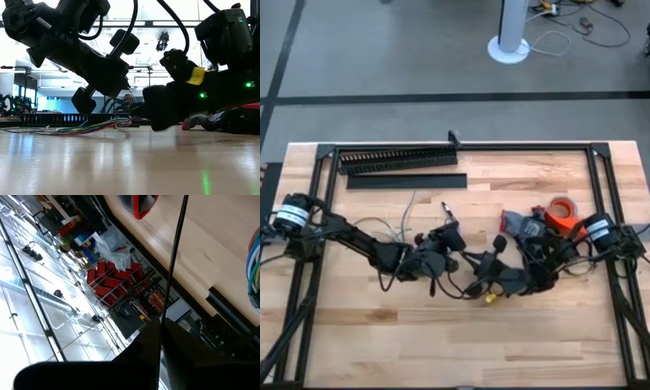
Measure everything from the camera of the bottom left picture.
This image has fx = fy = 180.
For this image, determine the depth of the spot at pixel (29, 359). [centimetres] 315.2 cm
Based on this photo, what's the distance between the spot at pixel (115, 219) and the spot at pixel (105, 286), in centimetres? 368.2 cm
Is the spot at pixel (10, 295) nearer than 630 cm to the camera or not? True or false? true
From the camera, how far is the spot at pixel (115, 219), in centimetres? 56.7 cm
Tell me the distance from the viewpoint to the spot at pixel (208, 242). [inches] 8.1 in
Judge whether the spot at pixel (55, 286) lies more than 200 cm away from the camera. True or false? true
